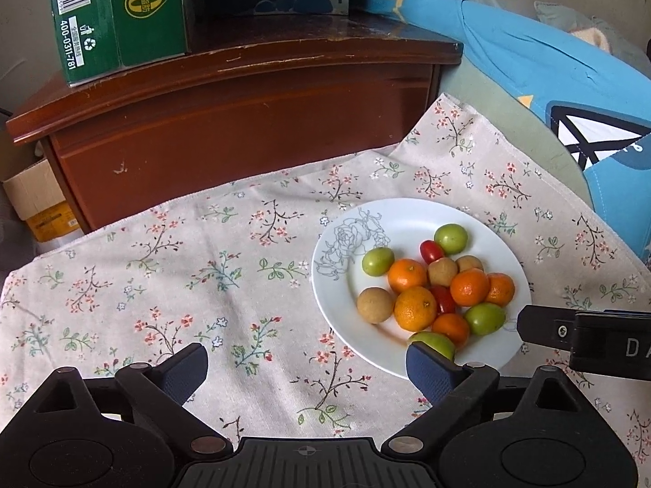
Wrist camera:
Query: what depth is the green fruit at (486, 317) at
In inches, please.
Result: About 9.4in.
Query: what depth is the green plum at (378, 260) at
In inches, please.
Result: About 11.1in.
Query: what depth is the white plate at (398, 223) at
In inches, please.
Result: About 13.2in.
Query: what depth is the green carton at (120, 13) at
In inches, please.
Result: About 7.2in.
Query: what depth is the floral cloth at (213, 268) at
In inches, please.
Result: About 11.9in.
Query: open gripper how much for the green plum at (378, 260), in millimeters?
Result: Maybe 30mm.
